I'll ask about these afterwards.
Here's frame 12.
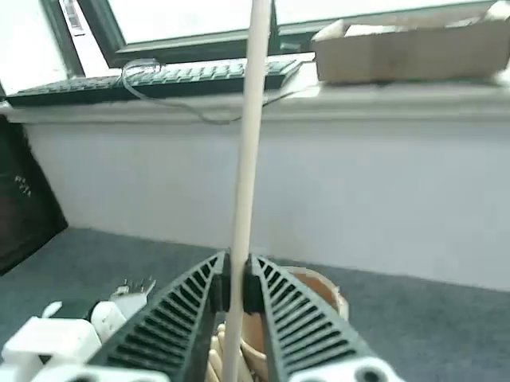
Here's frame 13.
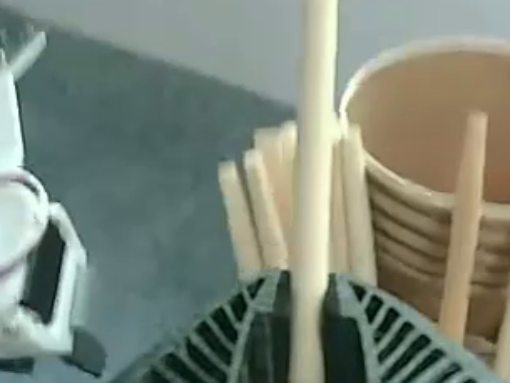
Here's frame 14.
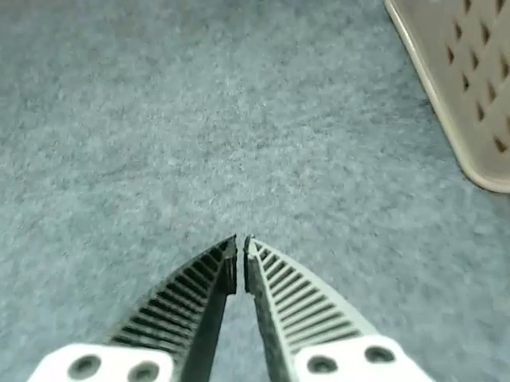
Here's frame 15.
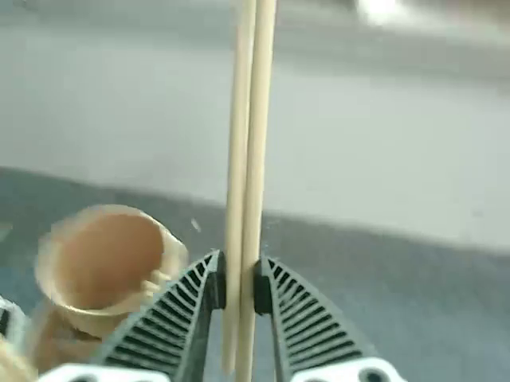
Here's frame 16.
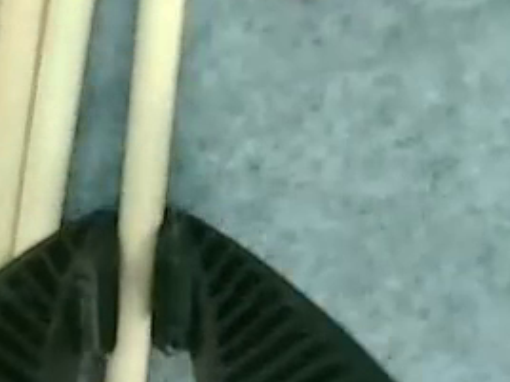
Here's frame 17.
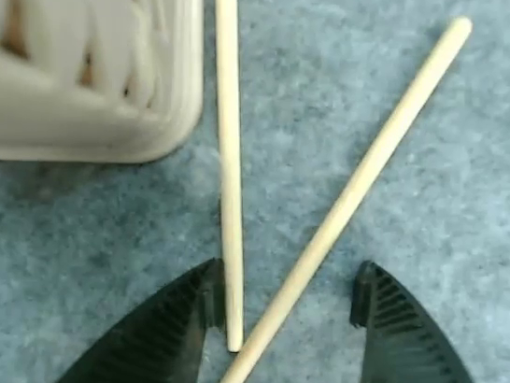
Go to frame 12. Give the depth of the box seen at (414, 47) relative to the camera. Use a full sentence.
The camera sees the box seen at (414, 47) at a depth of 37.0 centimetres.
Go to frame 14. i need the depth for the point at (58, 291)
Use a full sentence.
The z-distance from the camera to the point at (58, 291) is 21.7 centimetres.
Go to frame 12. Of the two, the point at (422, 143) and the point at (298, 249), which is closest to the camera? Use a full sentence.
Weighing the point at (422, 143) against the point at (298, 249) for camera distance, the nearer is the point at (422, 143).
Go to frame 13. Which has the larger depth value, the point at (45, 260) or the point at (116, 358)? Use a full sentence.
Out of the point at (45, 260) and the point at (116, 358), the one further from the camera is the point at (116, 358).
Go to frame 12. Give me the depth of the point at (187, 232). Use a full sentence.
Looking through the camera, the point at (187, 232) is about 62.7 centimetres away.
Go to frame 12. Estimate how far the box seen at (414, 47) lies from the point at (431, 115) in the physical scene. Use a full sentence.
The distance from the point at (431, 115) to the box seen at (414, 47) is 7.1 centimetres.
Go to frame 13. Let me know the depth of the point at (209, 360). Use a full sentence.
The point at (209, 360) sits 10.2 centimetres from the camera.
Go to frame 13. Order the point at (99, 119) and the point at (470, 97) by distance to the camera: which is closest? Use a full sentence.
Measured from the camera, the closer of the point at (99, 119) and the point at (470, 97) is the point at (470, 97).
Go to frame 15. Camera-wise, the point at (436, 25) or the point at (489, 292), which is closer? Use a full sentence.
Comparing the point at (436, 25) and the point at (489, 292), the smaller distance from the camera belongs to the point at (436, 25).
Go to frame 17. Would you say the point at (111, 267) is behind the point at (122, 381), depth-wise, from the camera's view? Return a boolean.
true
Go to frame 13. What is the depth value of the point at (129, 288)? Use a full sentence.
The point at (129, 288) sits 37.7 centimetres from the camera.
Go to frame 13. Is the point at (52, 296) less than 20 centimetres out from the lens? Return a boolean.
false
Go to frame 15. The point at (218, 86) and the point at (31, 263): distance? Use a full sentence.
The point at (218, 86) and the point at (31, 263) sit about 29.3 centimetres from each other.
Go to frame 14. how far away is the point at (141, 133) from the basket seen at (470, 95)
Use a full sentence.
Measured point to point, the basket seen at (470, 95) and the point at (141, 133) are 19.2 centimetres apart.
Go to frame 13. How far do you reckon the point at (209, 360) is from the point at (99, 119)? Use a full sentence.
The straight-line distance between the point at (209, 360) and the point at (99, 119) is 42.1 centimetres.
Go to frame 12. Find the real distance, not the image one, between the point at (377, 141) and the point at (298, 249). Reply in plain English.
Straight-line distance, the point at (377, 141) to the point at (298, 249): 21.1 centimetres.
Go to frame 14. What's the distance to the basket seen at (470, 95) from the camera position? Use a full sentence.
The z-distance from the camera to the basket seen at (470, 95) is 16.6 centimetres.
